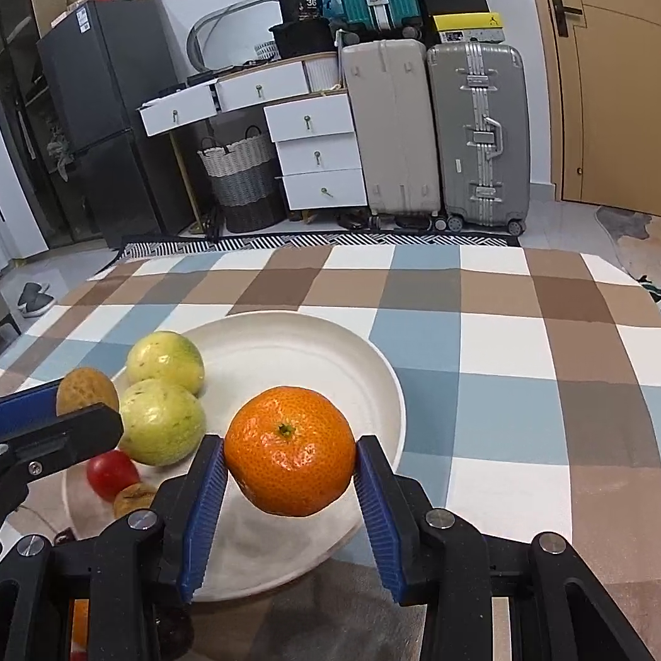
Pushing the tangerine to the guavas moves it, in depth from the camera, farther
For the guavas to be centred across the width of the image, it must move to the right.
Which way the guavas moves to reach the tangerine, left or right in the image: right.
